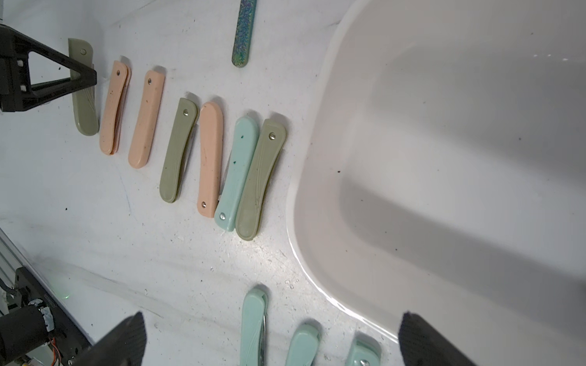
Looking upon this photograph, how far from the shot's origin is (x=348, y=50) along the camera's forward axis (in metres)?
0.141

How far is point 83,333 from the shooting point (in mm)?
360

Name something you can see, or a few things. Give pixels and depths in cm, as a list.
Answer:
- olive folded fruit knife (84, 110): 29.3 cm
- white storage box (472, 110): 17.1 cm

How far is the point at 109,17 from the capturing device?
28.3 centimetres

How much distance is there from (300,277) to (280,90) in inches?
5.79

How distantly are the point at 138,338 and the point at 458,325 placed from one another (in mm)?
185

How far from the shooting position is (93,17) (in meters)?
0.293

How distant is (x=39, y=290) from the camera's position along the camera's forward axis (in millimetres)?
386

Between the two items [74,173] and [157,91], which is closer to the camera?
[157,91]

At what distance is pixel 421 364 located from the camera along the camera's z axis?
0.087 meters

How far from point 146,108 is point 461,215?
288 millimetres

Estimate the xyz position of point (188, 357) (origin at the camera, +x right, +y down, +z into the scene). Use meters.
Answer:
(-0.117, 0.180, 0.282)

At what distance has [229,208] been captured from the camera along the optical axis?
23.4 cm

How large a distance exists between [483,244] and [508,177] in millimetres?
41

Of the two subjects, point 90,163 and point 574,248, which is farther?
point 90,163

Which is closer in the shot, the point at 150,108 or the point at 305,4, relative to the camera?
the point at 305,4

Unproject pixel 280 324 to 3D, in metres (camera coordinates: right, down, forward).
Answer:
(-0.012, 0.118, 0.235)

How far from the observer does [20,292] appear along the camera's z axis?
0.395 m
